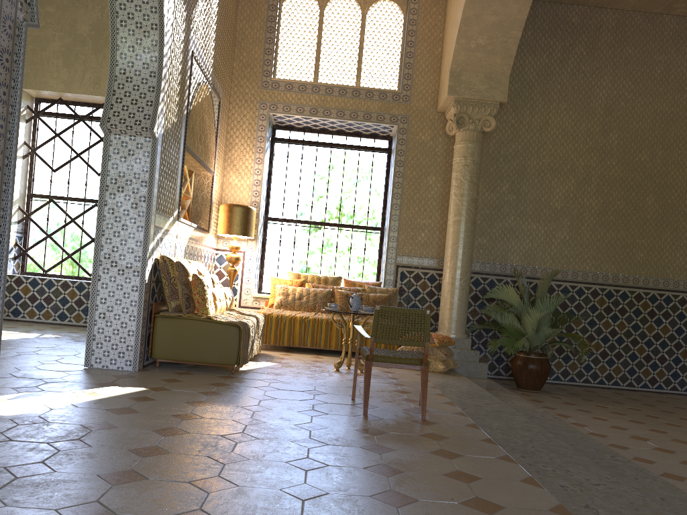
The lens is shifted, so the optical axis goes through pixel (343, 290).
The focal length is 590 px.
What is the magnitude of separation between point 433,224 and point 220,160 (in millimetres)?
4750

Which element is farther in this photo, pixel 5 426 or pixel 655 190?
pixel 655 190

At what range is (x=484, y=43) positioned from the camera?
11.5 meters

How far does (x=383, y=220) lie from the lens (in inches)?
547

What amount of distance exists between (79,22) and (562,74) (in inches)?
414

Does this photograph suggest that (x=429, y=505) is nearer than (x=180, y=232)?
Yes

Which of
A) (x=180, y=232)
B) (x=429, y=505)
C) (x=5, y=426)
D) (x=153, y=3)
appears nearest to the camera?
(x=429, y=505)

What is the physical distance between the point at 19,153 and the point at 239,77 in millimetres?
5072

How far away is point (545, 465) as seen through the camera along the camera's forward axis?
5.11m

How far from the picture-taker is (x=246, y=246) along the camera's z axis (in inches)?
506

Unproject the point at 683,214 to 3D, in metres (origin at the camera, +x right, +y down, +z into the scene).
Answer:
(7.53, -1.69, 13.14)

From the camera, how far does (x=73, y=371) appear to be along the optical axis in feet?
24.6

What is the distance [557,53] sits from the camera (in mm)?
13030

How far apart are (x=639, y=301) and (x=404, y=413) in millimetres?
8735

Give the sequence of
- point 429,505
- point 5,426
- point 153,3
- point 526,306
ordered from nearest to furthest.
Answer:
1. point 429,505
2. point 5,426
3. point 153,3
4. point 526,306

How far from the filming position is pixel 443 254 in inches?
512

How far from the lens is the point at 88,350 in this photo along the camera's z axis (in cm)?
782

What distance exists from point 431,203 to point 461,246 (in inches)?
56.0

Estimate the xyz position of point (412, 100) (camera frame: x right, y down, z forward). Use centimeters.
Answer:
(150, -413, 1294)

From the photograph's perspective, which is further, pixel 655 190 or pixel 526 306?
pixel 655 190

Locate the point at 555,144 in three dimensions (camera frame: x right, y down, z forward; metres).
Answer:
(4.65, -3.21, 13.05)

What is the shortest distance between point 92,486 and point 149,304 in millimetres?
4775

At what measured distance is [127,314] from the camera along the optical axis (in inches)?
309
